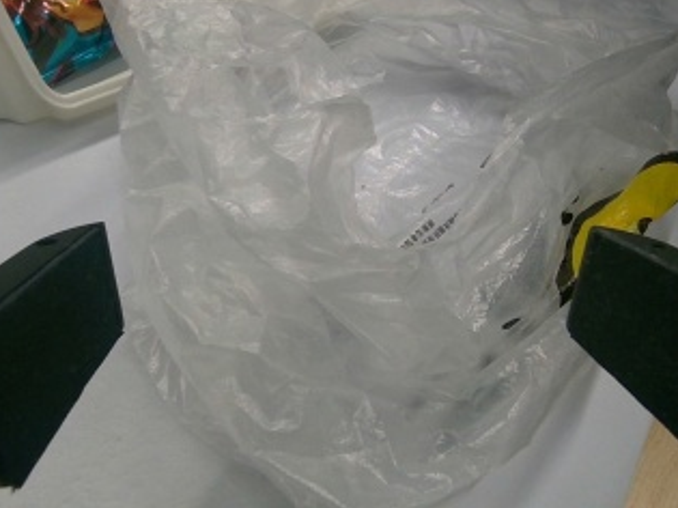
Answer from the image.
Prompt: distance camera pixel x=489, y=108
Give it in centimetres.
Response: 30.8

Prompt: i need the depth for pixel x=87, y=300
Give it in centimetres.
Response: 8.0

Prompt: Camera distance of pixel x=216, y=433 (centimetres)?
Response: 15.4

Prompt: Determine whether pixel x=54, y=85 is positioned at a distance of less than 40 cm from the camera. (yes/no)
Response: yes

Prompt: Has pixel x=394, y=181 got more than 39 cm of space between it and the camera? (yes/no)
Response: no

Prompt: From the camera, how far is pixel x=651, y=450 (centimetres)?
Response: 17.4

